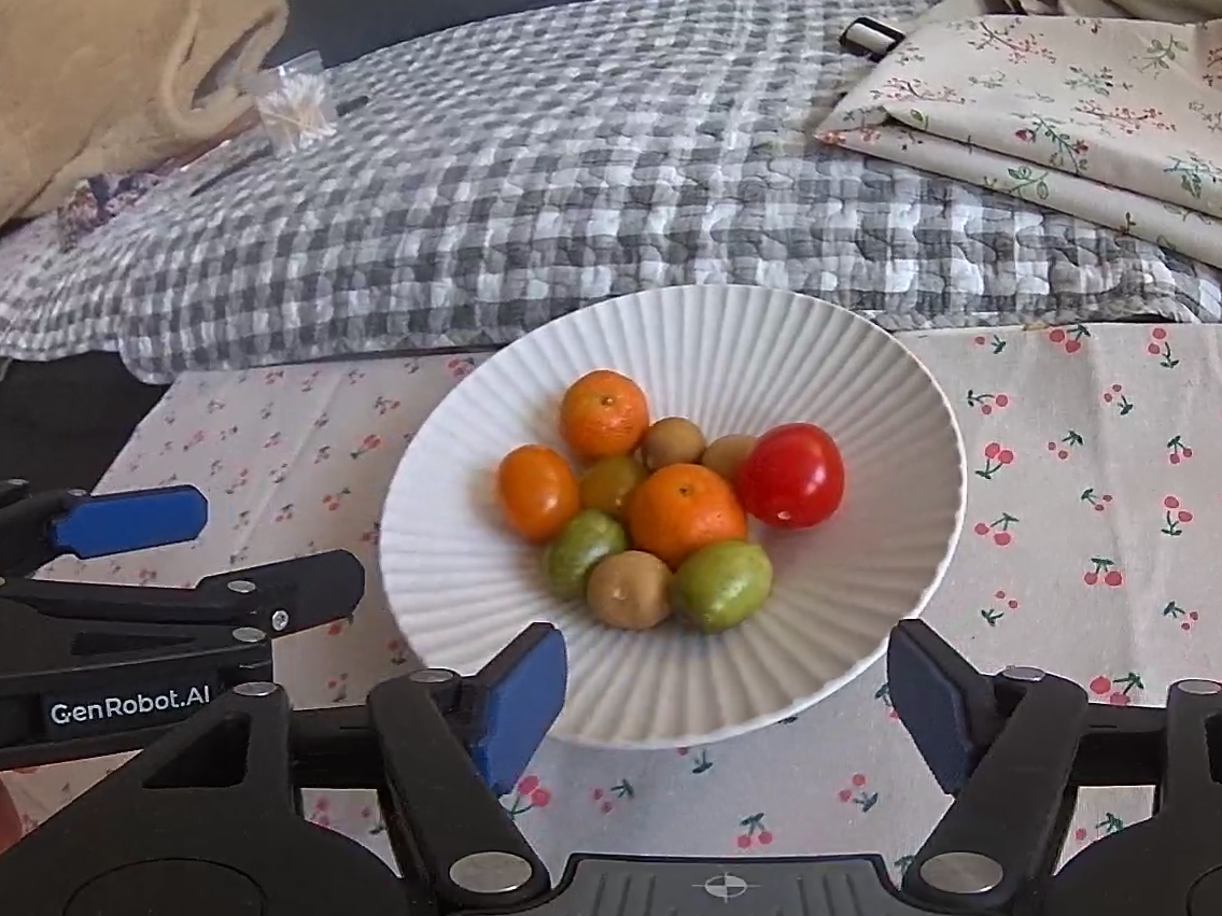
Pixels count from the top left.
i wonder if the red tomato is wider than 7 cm no
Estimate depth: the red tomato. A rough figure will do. 28 cm, roughly.
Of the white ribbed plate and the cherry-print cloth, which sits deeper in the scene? the white ribbed plate
